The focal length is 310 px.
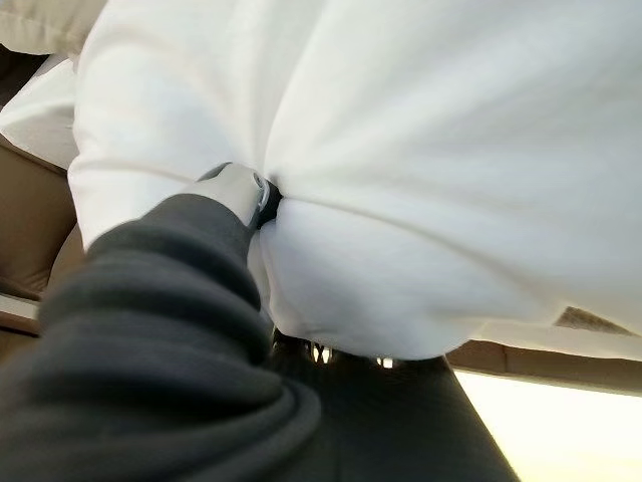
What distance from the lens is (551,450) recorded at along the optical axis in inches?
13.29
